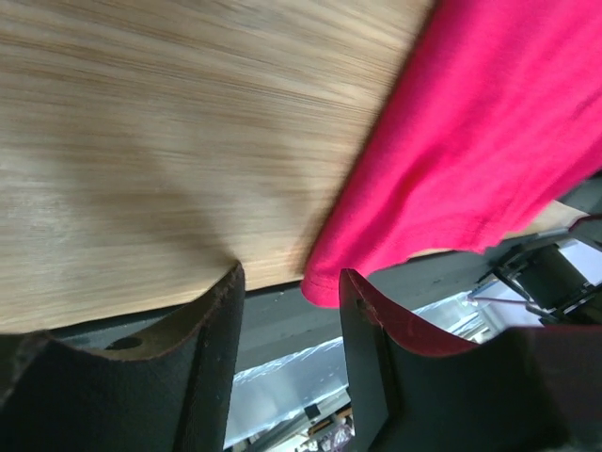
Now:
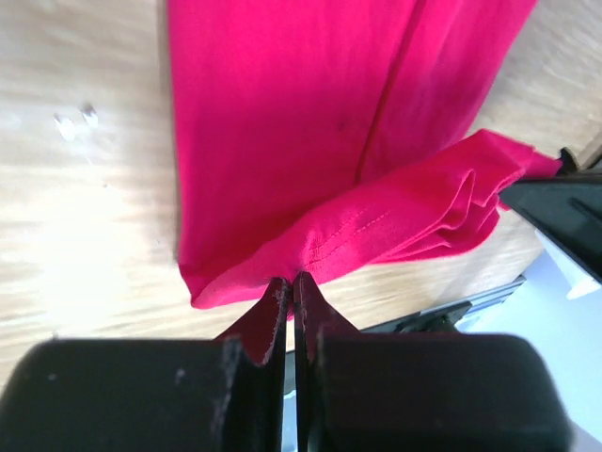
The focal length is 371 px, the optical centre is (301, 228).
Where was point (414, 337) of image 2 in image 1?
on the gripper
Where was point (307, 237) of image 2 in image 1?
moved
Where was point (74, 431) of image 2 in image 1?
on the gripper
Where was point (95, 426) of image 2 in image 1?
on the gripper
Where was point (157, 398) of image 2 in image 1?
on the gripper
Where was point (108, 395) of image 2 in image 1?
on the gripper
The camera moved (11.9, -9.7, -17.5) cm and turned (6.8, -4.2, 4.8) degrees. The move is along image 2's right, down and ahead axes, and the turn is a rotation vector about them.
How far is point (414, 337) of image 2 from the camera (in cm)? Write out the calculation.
Same point in image 1: it moves with the camera, so can't triangulate
Estimated depth ≈ 3.4 cm
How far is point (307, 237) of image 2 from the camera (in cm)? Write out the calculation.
Same point in image 1: it moved, so can't triangulate
Estimated depth ≈ 15.7 cm
